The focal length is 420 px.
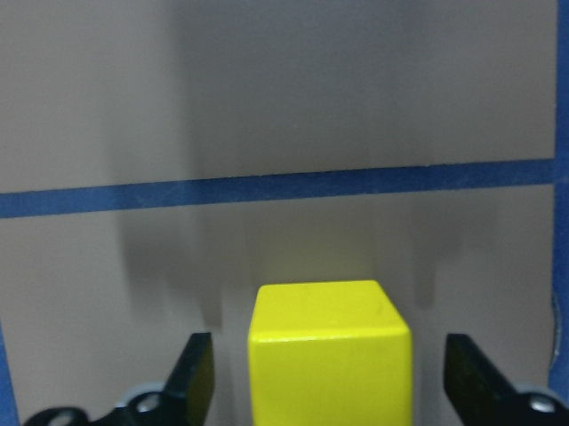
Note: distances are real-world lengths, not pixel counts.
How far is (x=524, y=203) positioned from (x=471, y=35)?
72mm

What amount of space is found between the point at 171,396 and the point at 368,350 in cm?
5.9

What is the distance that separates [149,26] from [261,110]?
5.3 cm

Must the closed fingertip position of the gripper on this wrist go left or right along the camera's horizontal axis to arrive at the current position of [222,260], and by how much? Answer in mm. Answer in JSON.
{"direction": "left", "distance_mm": 41}

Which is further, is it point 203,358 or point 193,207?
point 193,207

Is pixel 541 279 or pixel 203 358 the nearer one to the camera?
pixel 203 358

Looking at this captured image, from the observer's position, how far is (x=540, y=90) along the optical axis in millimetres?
165

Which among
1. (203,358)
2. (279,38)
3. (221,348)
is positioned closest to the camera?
(203,358)

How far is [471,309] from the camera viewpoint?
0.591 feet

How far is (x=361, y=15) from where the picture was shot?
0.524 feet

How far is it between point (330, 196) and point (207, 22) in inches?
3.27

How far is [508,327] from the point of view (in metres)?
0.182

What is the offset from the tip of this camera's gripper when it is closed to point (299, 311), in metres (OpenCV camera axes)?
(-0.009, -0.004, -0.014)

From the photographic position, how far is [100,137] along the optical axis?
16.7cm

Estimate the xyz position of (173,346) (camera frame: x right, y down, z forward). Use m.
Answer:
(-0.052, 0.059, 0.182)

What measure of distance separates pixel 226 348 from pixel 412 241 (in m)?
0.093

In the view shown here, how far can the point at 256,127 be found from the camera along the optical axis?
0.546 ft

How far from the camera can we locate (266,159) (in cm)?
16.9

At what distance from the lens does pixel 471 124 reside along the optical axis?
16.7 cm

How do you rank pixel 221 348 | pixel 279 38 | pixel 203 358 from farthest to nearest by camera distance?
1. pixel 221 348
2. pixel 279 38
3. pixel 203 358

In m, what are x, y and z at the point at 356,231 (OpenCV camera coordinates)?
(0.027, 0.008, 0.174)

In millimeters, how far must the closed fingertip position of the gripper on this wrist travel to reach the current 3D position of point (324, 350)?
32

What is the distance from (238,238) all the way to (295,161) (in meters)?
0.040

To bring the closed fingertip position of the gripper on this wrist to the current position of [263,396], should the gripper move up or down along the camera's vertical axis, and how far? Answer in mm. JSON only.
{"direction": "down", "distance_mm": 19}

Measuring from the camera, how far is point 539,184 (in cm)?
17.1

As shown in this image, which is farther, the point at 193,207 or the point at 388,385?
the point at 193,207

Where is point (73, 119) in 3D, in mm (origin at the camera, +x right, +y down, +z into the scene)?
(-87, -37, 165)
